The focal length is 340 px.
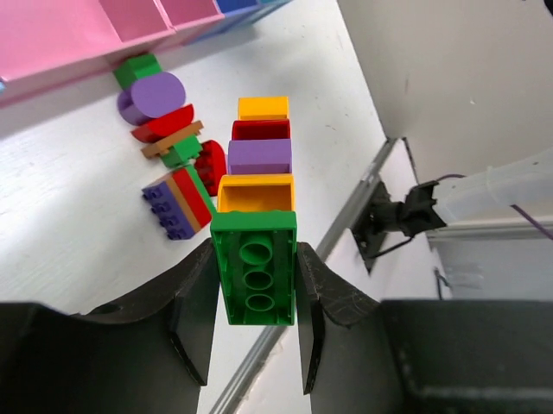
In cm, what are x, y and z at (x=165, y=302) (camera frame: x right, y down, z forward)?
(-2.5, 2.2, 8.0)

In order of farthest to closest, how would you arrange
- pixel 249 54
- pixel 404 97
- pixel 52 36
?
pixel 404 97
pixel 249 54
pixel 52 36

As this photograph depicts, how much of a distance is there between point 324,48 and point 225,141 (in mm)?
348

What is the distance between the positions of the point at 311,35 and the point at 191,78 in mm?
318

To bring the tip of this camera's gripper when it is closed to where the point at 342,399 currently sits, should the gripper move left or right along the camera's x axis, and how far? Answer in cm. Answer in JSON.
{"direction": "right", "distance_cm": 1.9}

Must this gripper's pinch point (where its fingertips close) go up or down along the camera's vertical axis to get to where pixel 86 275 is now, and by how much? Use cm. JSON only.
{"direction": "down", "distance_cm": 4.1}

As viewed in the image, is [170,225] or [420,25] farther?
[420,25]

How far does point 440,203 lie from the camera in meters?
0.582

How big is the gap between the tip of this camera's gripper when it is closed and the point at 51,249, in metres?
0.219

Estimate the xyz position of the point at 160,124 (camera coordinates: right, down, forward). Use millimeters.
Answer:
(-107, -84, 332)

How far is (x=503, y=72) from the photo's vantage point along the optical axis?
711 mm

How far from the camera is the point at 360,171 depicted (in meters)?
0.716

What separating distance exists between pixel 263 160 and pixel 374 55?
79.1 centimetres

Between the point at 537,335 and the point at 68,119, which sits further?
the point at 68,119

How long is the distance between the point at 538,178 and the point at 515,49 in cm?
36.6

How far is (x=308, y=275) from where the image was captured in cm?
10.2

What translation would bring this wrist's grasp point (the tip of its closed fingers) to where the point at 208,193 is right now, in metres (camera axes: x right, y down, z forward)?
(-0.063, -0.035, 0.231)

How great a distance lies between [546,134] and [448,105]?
0.691ft

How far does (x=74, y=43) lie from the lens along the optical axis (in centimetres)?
30.5

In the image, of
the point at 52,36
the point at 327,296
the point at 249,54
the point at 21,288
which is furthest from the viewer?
the point at 249,54

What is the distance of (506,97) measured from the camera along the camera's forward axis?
735 mm

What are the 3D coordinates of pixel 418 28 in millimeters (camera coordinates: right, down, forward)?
(329, -404, 743)

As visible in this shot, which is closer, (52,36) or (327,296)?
(327,296)

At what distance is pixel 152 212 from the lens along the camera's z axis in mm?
350

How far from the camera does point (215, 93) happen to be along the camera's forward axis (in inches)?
16.96

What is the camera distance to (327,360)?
0.200 ft

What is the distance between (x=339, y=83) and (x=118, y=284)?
1.846 ft
